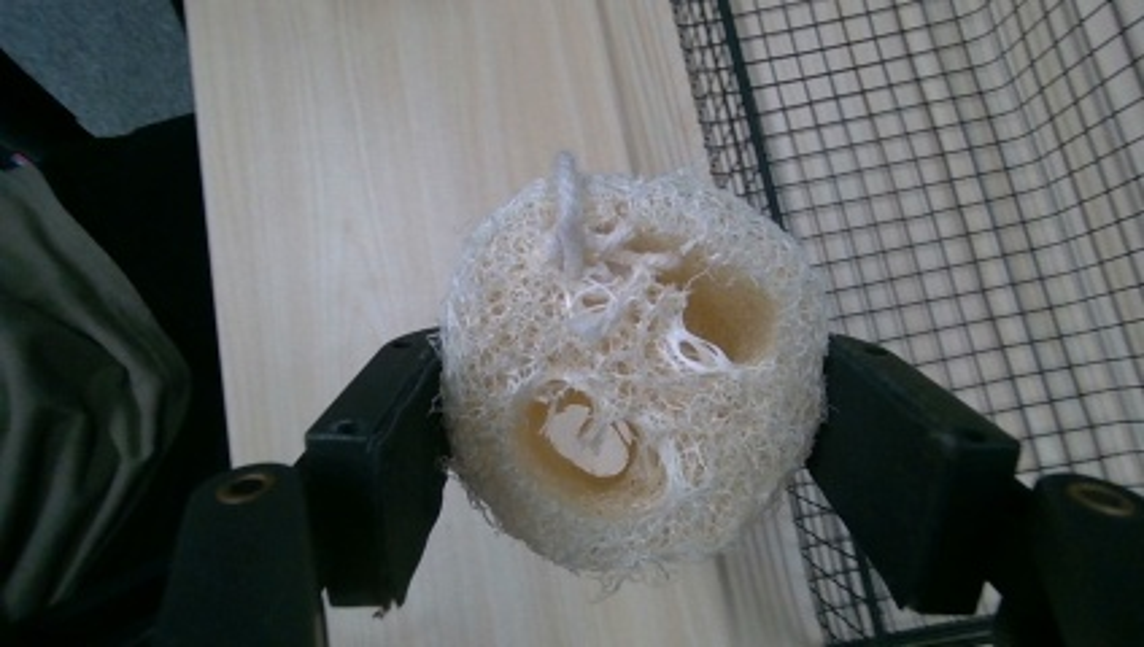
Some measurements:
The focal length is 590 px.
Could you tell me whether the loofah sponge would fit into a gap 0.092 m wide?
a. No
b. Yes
b.
